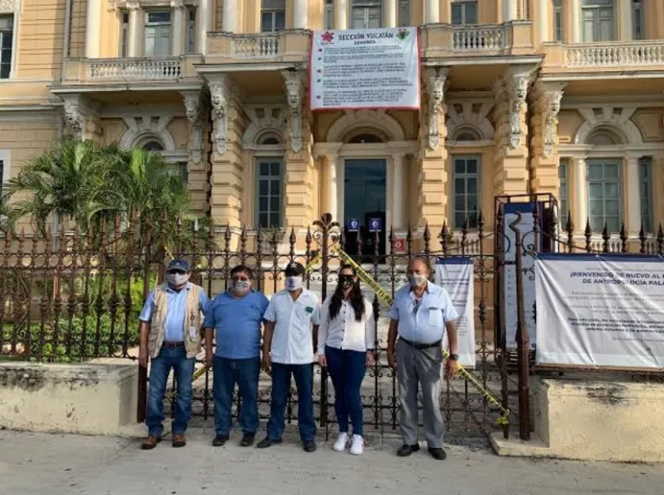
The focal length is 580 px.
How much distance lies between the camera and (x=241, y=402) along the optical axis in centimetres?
598

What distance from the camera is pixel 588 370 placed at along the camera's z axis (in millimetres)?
5660

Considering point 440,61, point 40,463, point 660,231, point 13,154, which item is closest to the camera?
point 40,463

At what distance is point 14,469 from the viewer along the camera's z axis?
5.06 meters

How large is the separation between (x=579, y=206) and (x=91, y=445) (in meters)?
14.7

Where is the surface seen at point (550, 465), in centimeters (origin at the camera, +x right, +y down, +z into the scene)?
(194, 195, 520)

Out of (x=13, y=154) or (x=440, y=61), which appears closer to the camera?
(x=440, y=61)

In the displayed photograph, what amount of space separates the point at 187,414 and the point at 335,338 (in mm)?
1635

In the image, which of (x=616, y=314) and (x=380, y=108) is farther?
(x=380, y=108)

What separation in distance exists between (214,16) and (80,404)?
1466 cm

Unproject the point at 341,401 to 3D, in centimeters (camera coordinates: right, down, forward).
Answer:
(9, 147, 556)

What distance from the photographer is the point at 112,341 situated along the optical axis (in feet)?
21.3

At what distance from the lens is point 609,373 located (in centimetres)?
656

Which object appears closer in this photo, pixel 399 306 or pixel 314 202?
pixel 399 306

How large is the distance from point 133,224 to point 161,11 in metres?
13.1

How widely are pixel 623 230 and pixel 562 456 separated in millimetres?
2775

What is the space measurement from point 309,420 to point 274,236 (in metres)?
2.09

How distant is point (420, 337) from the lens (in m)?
5.34

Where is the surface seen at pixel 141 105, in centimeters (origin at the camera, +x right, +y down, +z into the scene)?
(-594, -446, 1823)

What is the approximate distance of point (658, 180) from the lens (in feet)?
53.7

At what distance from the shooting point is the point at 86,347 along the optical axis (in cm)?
763

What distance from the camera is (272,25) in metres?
17.9

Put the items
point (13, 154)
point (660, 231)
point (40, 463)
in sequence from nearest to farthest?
point (40, 463), point (660, 231), point (13, 154)
